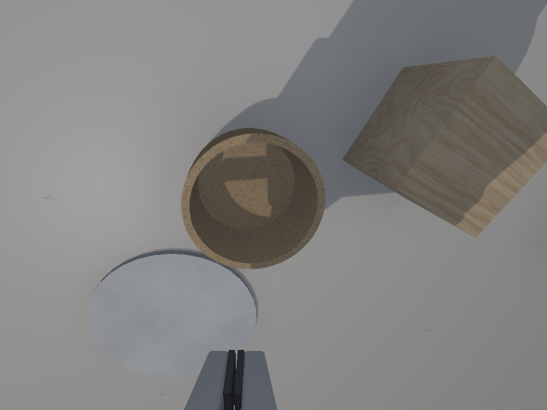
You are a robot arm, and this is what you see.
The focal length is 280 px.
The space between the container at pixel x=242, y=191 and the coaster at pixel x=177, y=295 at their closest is 2 cm.
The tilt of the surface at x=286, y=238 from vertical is 1°.
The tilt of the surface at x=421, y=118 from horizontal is 90°.
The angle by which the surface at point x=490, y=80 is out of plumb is 90°.
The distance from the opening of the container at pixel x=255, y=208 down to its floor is 3 cm.
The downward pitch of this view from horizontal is 66°.
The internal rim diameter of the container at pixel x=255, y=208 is 5 cm.
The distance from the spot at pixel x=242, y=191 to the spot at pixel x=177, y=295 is 8 cm.
